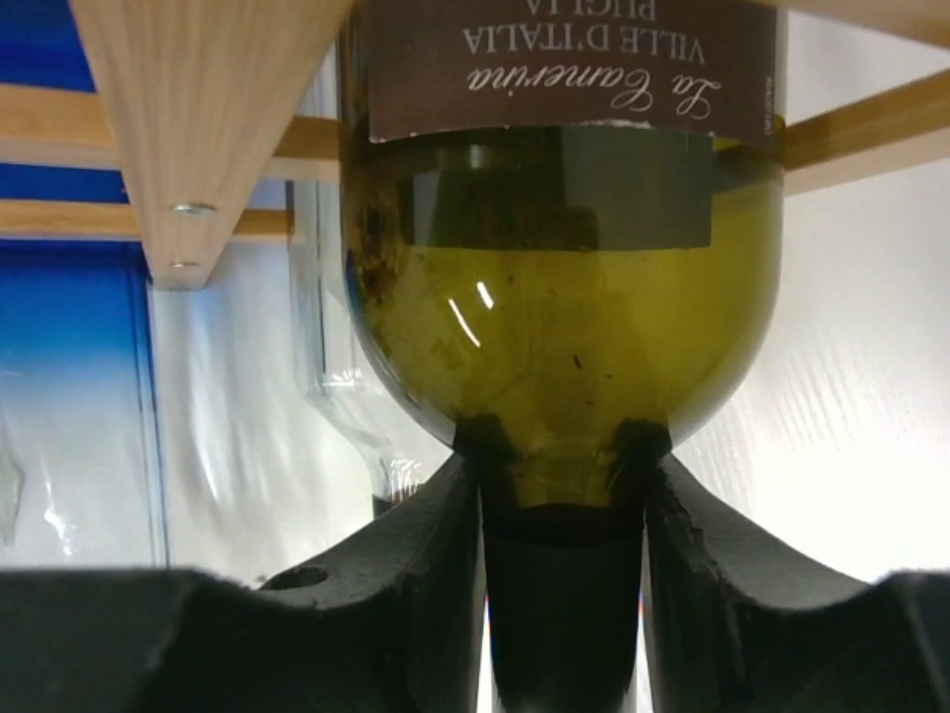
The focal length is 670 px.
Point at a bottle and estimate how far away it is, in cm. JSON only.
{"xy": [563, 210], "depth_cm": 9.6}
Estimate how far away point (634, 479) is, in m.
0.114
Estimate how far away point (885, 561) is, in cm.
25.0
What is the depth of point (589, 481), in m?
0.110
